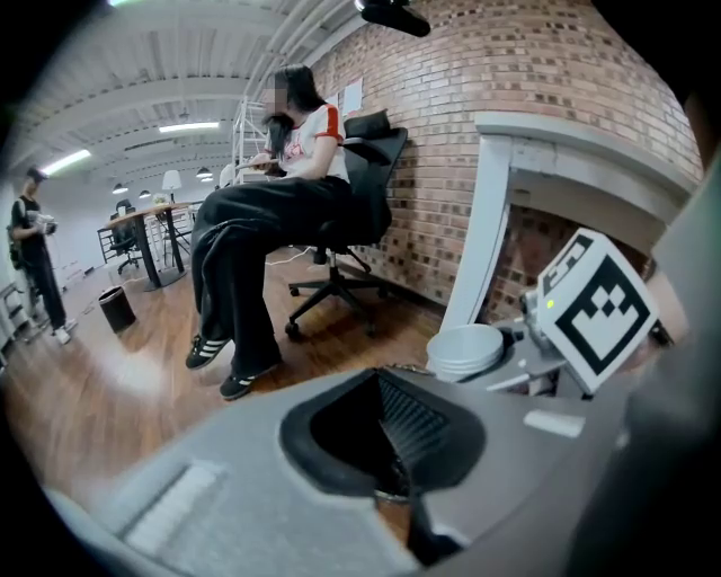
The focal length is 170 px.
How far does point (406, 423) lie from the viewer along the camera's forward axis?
7.3 centimetres

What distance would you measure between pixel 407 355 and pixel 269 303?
829mm

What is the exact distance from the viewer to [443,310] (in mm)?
902

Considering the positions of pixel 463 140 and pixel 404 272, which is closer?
pixel 463 140

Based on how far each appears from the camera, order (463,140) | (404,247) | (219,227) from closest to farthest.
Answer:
(219,227), (463,140), (404,247)

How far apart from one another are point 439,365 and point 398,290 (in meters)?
0.973

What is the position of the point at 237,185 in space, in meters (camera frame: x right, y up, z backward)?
(-0.376, 0.295, -0.379)

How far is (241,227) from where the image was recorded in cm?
38.2

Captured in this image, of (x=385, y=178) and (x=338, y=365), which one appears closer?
(x=338, y=365)

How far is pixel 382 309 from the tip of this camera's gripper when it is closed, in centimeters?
86.5

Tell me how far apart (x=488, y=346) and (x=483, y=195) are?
0.760 feet

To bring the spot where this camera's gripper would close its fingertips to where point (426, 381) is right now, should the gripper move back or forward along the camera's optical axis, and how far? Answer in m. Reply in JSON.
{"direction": "back", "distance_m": 0.020}

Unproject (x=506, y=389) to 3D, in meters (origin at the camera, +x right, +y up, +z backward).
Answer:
(0.090, -0.067, -0.082)

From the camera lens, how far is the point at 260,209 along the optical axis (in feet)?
1.353

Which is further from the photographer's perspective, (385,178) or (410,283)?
(410,283)

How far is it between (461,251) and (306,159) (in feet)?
2.619

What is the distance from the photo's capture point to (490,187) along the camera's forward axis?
206mm

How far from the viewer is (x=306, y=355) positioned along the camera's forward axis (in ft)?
2.113

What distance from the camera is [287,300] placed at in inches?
39.42

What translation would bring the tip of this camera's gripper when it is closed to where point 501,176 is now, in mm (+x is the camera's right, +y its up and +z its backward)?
(193, 219, -77)

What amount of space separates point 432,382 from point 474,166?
2.958 ft

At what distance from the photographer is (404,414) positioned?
2.92 inches

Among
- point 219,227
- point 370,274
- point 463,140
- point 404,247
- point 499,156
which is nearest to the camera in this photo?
point 499,156

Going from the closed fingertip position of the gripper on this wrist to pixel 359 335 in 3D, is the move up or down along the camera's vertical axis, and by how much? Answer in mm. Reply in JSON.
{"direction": "down", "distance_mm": 171}

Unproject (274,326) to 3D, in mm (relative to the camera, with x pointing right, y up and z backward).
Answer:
(-466, -197, -781)

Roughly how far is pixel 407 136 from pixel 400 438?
108.5 centimetres

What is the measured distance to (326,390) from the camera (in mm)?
80
